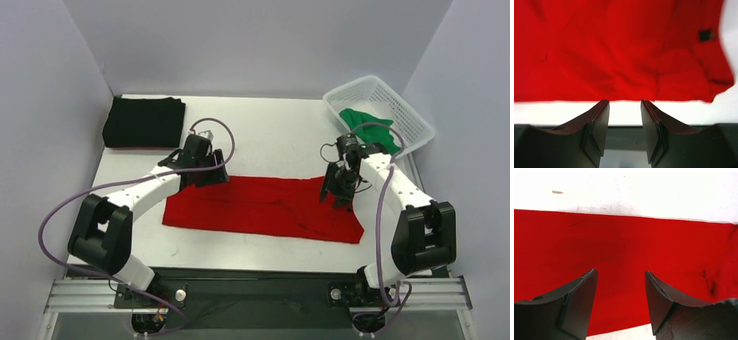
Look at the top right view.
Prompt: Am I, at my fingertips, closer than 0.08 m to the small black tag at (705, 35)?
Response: no

